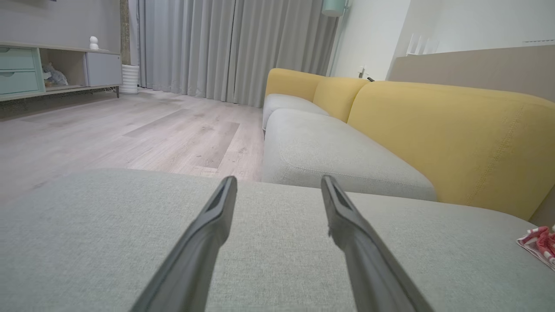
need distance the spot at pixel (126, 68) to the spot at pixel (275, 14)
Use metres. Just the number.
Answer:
2.14
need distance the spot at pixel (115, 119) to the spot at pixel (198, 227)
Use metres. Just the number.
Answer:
2.10
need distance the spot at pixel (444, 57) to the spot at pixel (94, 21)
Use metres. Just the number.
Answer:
3.23
